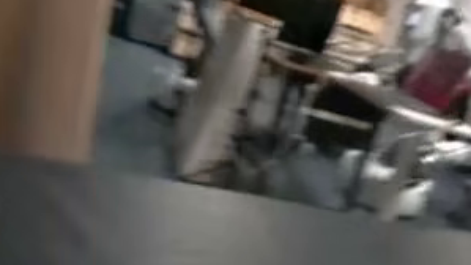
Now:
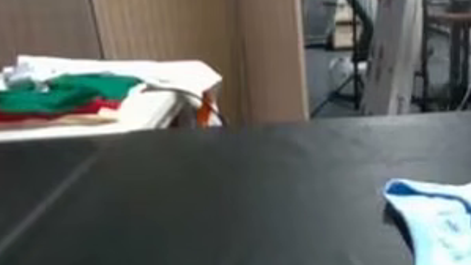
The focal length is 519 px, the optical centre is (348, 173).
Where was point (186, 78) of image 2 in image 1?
out of view
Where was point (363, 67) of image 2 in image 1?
[191, 83]
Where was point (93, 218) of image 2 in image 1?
out of view
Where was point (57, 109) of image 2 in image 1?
out of view
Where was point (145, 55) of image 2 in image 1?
out of view
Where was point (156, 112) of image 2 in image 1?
out of view
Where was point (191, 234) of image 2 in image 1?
out of view
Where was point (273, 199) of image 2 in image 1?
out of view
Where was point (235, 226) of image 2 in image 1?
out of view
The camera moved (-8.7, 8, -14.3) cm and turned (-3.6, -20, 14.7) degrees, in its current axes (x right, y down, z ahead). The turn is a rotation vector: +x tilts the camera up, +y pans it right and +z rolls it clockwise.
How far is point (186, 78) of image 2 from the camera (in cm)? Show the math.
In image 1: out of view, so can't triangulate
Estimated depth ≈ 113.1 cm
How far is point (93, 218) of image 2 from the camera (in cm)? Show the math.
In image 1: out of view, so can't triangulate
Estimated depth ≈ 48.1 cm
